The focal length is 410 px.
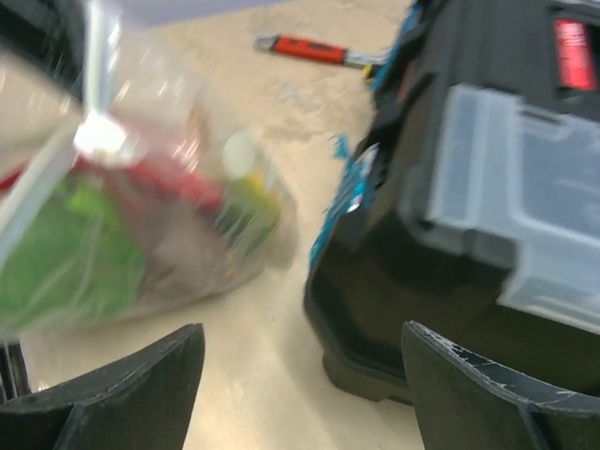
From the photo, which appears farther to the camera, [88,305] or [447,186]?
[88,305]

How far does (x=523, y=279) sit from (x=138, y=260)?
209 millimetres

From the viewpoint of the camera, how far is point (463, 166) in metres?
0.18

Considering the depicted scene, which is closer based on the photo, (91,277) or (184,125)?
(184,125)

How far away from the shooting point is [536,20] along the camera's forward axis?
28.0cm

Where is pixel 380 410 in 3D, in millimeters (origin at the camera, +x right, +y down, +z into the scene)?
(63, 146, 316)

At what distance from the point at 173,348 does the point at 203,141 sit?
13.2 centimetres

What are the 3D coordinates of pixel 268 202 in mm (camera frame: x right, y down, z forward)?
(-22, -16, 282)

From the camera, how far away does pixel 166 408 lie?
0.10 metres

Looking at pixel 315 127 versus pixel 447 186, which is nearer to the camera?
pixel 447 186

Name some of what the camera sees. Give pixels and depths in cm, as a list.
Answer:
- bag [90, 235]: 22.1 cm

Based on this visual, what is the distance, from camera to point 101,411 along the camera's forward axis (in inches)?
2.81

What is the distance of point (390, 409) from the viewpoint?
0.32 m

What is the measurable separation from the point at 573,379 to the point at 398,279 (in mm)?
94

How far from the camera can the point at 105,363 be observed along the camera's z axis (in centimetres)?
31.9

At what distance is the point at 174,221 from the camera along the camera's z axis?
0.24 m

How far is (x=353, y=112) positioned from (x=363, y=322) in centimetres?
37.4

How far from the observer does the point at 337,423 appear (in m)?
0.31
